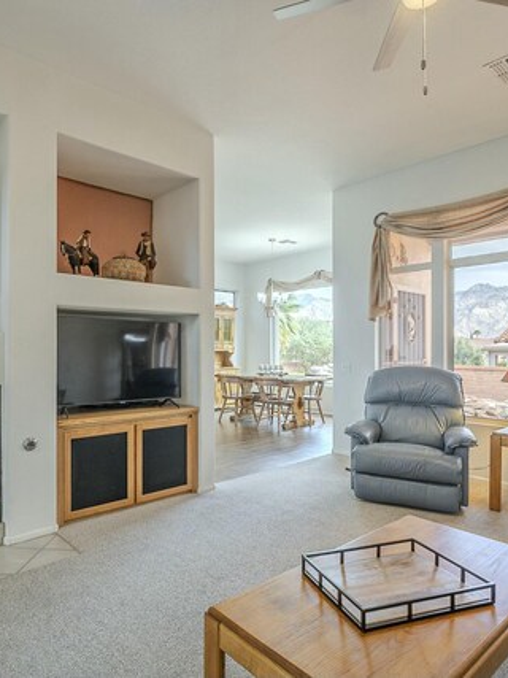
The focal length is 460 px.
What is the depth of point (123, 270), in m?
3.699
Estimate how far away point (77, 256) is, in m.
3.588
